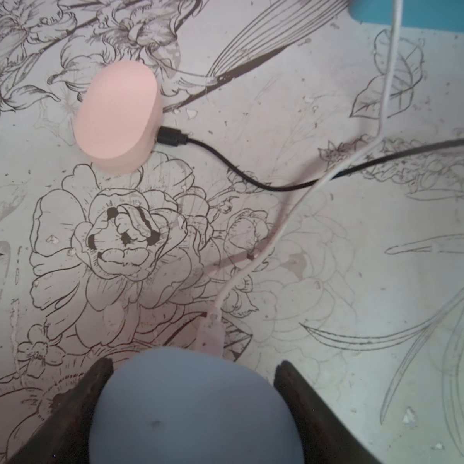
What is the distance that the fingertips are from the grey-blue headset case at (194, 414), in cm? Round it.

The fingertips are 3 centimeters from the grey-blue headset case at (194, 414).

